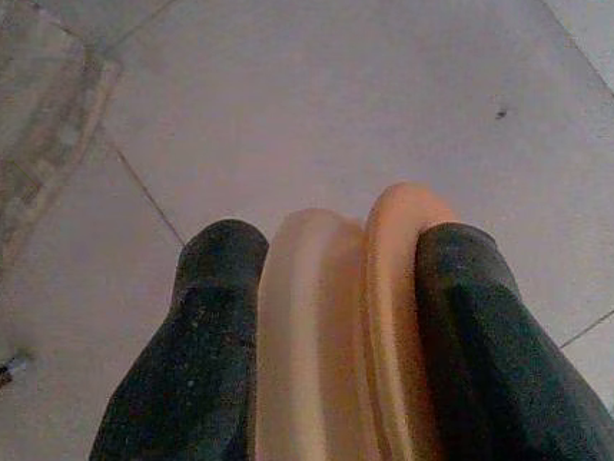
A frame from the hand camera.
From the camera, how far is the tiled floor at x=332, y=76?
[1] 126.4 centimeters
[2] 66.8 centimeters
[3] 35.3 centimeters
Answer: 2
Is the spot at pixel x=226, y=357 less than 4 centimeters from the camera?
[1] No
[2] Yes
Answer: 1
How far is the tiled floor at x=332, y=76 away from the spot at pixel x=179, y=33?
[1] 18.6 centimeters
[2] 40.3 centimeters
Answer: 1
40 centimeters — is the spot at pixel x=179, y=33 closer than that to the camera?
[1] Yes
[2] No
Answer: 2
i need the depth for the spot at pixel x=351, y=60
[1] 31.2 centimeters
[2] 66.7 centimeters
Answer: 2
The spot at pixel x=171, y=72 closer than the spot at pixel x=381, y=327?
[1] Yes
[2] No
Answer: 2
